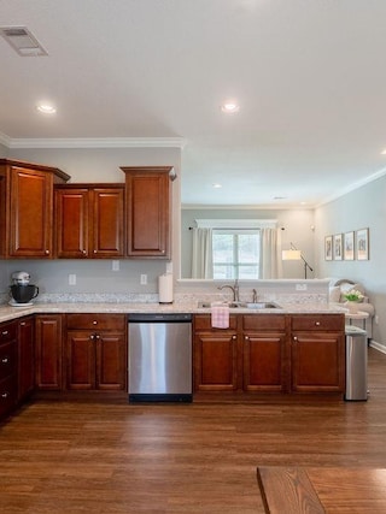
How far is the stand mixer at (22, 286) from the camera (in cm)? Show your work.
Opposite edges: (24, 271), (24, 305)
Physical size ≈ 34.3 cm
Size in pixels = 305 - 271 = 34 px
Focal length ≈ 380 px
Distance = focal length · physical size / size in pixels = 380 · 34.3 / 34 = 383.4 cm
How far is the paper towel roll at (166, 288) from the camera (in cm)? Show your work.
Opposite edges: (166, 273), (166, 304)
Physical size ≈ 32.9 cm
Size in pixels = 304 - 273 = 31 px
Distance = focal length · physical size / size in pixels = 380 · 32.9 / 31 = 403.3 cm
